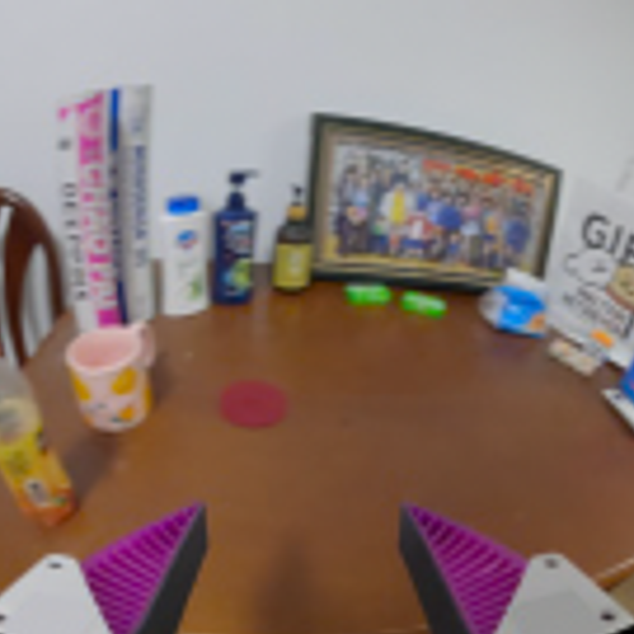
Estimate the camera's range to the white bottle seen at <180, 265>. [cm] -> 65.2 cm
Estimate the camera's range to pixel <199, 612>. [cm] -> 27.2 cm
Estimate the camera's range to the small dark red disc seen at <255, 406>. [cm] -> 52.3 cm
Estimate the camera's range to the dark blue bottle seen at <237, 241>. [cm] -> 68.8 cm
